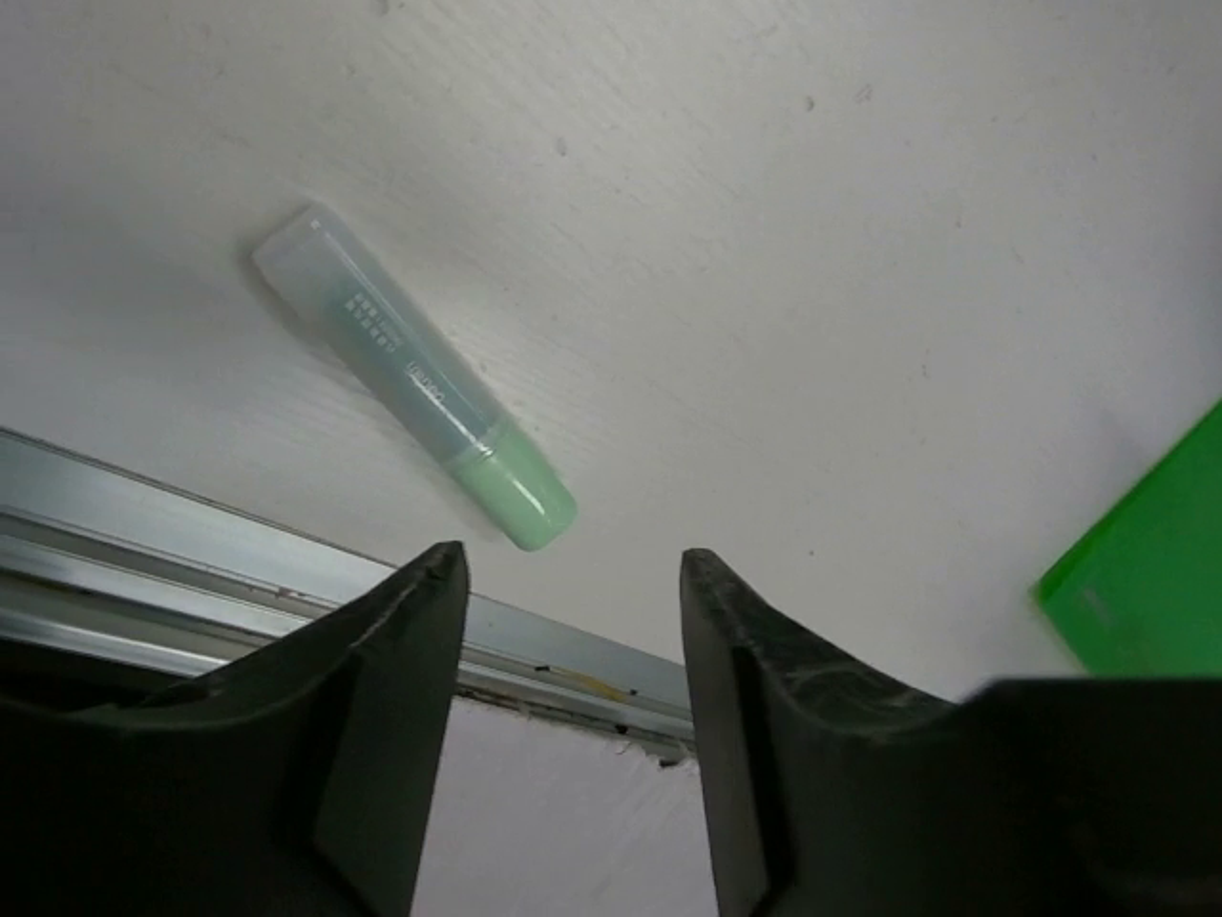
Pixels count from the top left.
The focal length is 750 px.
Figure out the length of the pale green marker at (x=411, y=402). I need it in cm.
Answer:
approximately 11.7 cm
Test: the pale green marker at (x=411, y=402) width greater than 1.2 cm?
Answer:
yes
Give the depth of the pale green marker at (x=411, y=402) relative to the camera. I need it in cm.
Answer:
approximately 20.1 cm
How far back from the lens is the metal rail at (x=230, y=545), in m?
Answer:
approximately 0.220 m
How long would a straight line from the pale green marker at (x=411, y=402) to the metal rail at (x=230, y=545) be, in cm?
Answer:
approximately 7.3 cm
